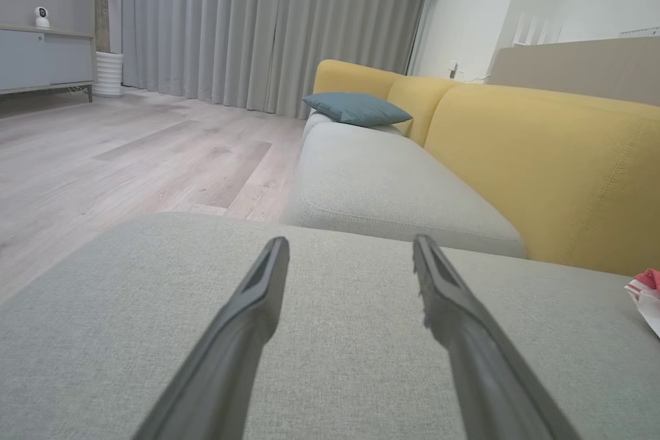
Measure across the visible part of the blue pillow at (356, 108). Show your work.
Real size ≈ 64.1 cm
Endpoints: (303, 99), (410, 118)
Size in the image = √((410 - 303)² + (118 - 99)²) = 109 px
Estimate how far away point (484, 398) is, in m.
0.060
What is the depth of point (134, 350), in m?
0.246
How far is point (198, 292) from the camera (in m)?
0.317
